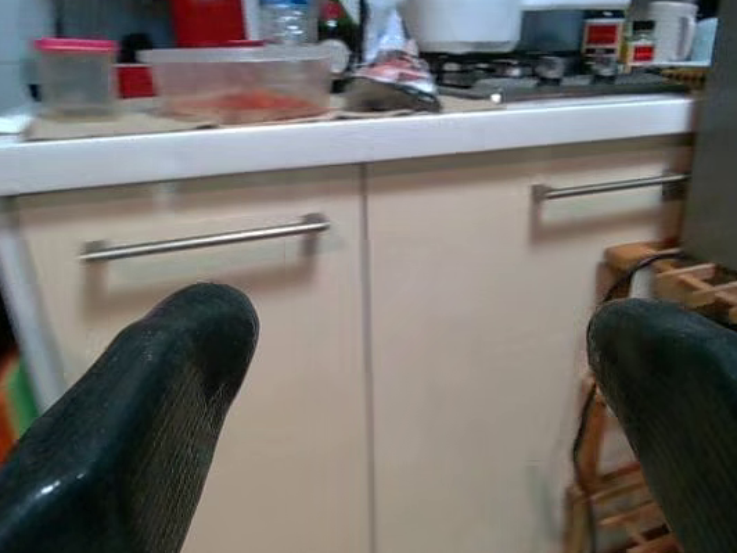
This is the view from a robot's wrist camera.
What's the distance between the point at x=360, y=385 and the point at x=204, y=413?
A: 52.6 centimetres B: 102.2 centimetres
A
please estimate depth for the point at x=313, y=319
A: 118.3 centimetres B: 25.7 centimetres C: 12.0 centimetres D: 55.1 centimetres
D
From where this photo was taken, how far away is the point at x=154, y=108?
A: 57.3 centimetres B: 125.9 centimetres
A
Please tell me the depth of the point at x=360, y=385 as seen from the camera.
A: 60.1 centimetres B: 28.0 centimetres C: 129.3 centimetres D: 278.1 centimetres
A
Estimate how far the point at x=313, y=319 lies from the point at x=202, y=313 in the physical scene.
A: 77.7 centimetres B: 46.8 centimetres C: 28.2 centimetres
B
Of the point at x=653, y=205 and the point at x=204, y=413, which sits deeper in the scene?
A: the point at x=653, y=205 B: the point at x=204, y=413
A
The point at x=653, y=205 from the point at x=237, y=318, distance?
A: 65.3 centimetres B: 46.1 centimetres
A
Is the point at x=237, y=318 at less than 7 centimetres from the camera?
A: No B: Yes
A
